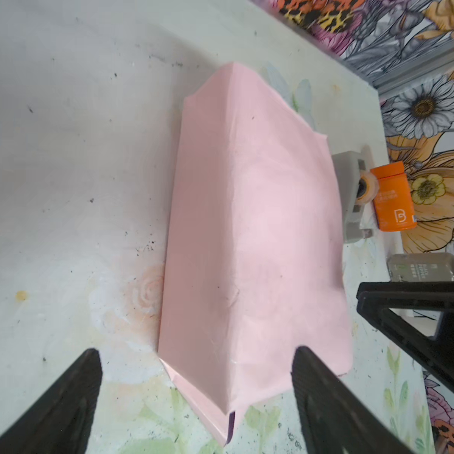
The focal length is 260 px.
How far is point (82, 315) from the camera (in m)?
0.17
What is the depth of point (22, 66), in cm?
17.0
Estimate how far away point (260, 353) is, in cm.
15.0
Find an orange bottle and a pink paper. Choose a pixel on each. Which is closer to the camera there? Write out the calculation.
Orange bottle: at (393, 204), depth: about 43.5 cm
Pink paper: at (254, 298), depth: about 15.4 cm
Depths: 15.4 < 43.5
Answer: pink paper
